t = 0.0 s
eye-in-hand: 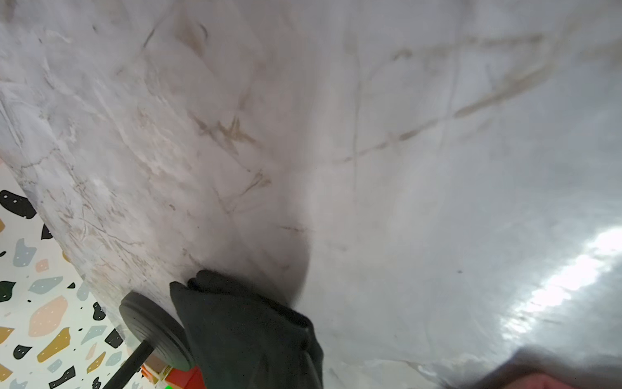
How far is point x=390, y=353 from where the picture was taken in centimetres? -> 14.2 cm
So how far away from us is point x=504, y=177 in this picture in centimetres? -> 8.0 cm
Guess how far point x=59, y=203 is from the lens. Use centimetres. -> 24.9 cm
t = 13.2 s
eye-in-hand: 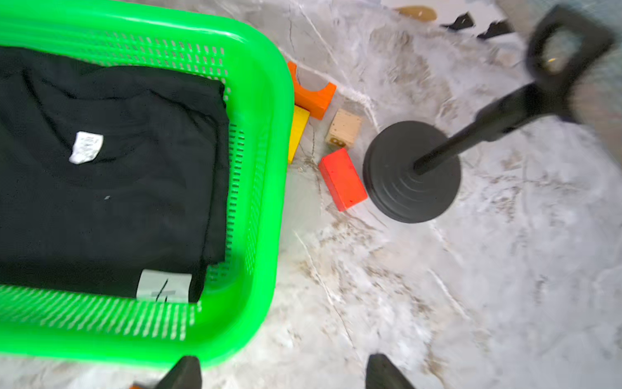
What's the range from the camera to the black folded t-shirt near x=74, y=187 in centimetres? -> 25.7 cm
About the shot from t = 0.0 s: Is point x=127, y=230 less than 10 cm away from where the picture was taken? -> nope
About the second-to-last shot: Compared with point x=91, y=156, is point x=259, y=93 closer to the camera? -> yep
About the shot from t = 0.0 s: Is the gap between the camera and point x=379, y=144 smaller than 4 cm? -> nope
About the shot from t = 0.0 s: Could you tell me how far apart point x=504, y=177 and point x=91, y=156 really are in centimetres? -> 21.6 cm
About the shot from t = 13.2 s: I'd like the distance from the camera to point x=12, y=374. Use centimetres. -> 24.8 cm
